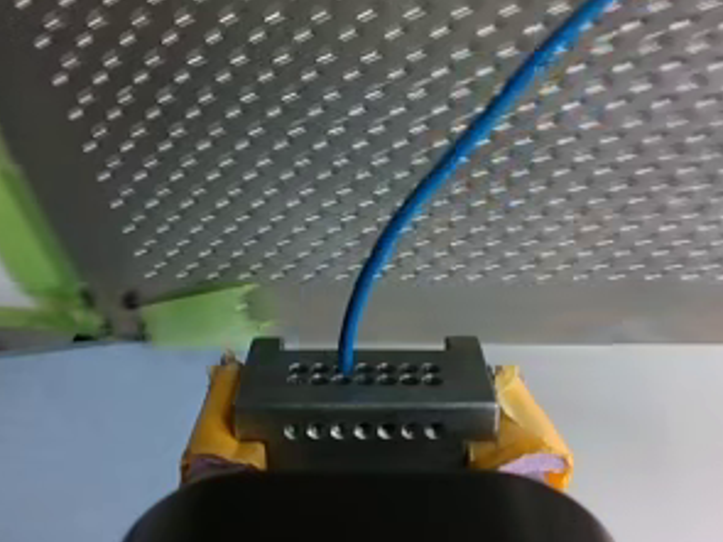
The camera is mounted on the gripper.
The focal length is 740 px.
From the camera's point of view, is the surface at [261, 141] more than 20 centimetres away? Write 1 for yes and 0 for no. 1
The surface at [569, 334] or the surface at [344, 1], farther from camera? surface at [569, 334]
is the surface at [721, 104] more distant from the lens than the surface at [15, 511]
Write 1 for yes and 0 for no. 0
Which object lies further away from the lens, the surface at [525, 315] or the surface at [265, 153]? surface at [525, 315]
